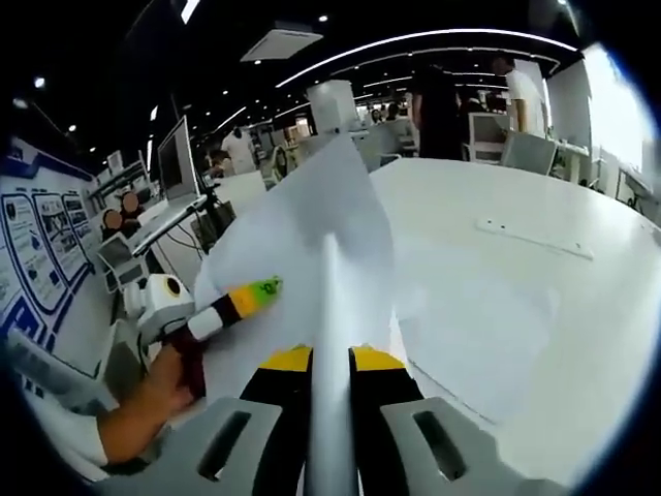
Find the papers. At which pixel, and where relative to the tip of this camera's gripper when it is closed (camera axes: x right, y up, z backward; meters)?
(310, 222), offset (-0.027, 0.077, -0.041)

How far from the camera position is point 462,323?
0.691 ft

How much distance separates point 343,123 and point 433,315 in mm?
6887

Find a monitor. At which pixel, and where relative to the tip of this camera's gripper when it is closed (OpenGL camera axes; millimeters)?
(176,155), offset (-492, 352, -373)

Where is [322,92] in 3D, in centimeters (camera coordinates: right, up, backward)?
(-25.3, 486.1, -538.5)

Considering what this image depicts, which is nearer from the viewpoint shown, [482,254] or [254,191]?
[482,254]

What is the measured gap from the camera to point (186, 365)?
0.583ft

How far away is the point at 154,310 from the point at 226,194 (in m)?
1.796

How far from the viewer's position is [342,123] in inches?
228.62

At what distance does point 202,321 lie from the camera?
0.167 meters

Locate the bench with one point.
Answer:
[578,300]

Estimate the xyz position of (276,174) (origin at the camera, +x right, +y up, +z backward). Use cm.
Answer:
(-62.7, 88.1, -233.3)

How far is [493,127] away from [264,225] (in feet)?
7.200

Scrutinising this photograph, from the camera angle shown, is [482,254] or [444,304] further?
[482,254]

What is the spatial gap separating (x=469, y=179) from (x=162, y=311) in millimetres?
817

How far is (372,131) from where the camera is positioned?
301.3 cm

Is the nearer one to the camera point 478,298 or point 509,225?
point 478,298

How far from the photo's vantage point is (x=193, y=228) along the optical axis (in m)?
1.510

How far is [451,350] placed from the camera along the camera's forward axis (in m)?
0.188

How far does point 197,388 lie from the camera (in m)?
0.184
